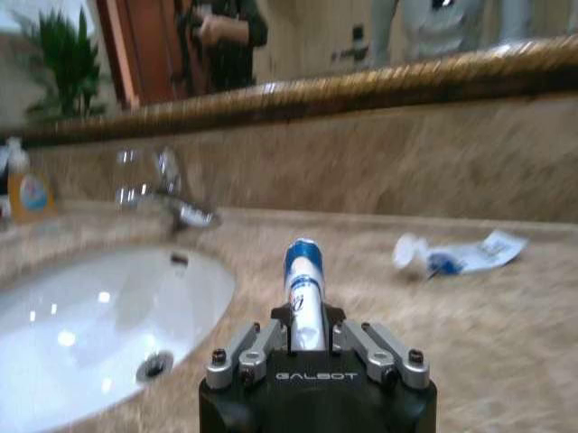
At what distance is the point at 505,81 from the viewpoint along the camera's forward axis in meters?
0.373

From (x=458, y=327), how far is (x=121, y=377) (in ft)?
1.080

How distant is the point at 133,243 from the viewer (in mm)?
588

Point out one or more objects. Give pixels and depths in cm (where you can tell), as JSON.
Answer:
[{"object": "packet", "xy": [461, 252], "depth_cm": 36.5}, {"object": "sink", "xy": [81, 308]}, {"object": "tube", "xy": [303, 289], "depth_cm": 21.7}]

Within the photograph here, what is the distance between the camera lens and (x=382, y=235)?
1.439 ft

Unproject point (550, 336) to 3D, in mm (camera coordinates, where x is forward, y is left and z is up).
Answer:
(245, -218, -71)

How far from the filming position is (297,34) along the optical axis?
281.4cm

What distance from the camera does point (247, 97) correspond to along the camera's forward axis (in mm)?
527

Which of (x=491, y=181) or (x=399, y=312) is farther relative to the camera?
(x=491, y=181)

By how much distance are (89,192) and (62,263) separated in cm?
32.7

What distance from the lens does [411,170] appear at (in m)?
0.450

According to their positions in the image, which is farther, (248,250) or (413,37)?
(413,37)

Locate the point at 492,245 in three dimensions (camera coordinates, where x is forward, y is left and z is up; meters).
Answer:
(0.363, -0.251, -0.021)

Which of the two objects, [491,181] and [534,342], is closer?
[534,342]

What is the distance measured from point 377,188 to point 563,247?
0.767 ft

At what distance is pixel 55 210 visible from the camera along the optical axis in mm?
839

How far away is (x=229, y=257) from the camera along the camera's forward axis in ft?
1.468

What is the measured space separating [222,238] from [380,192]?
27.3cm
